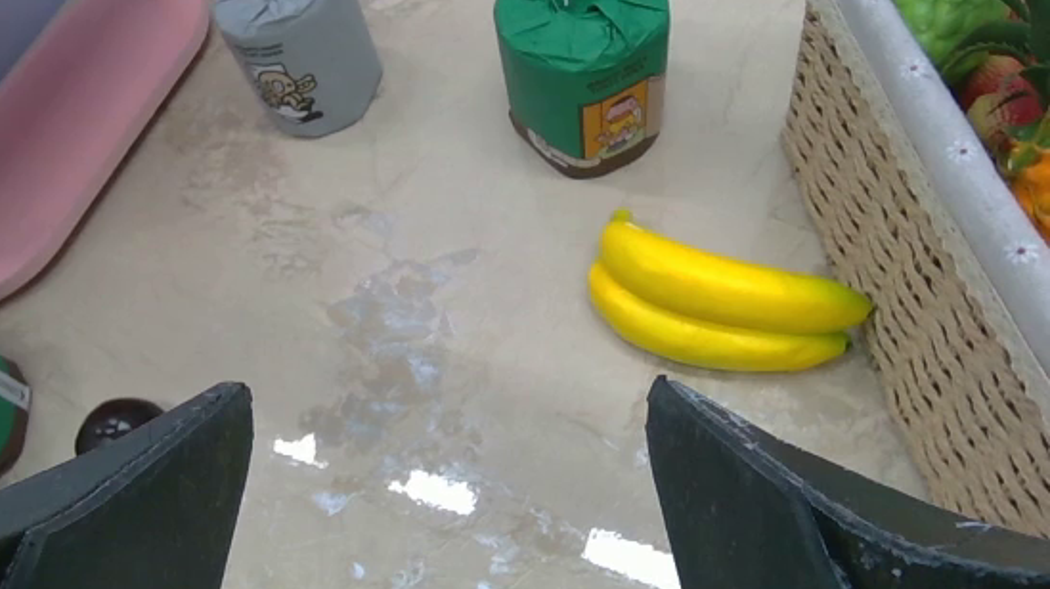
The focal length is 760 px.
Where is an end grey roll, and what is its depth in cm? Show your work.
Pixel: (287, 8)
Endpoints: (243, 66), (359, 8)
Apparent span = √((359 - 243)² + (66 - 8)²) = 130 px
Physical span ≈ 9.9 cm
Distance = focal length × physical span / apparent span = 760 × 9.9 / 130 = 57.9 cm
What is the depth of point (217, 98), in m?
0.69
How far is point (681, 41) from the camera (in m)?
0.59
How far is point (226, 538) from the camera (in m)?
0.13
